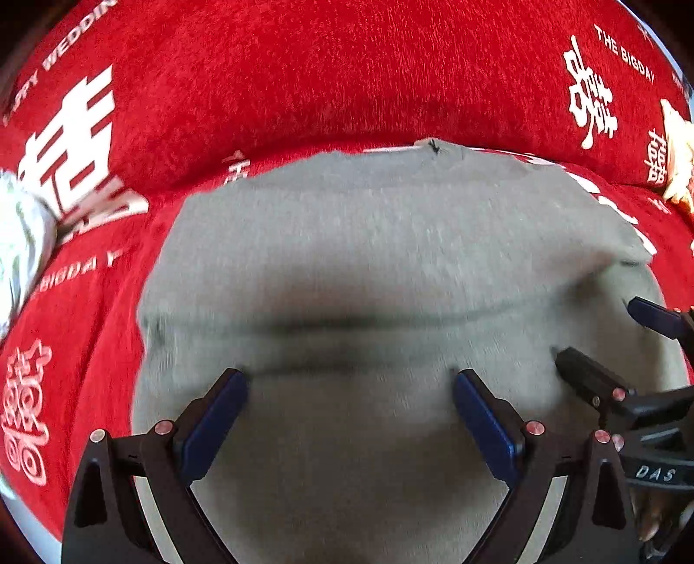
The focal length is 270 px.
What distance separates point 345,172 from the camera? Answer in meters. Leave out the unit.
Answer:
0.239
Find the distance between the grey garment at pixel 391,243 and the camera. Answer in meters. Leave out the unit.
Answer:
0.149
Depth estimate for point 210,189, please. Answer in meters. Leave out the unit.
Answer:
0.284
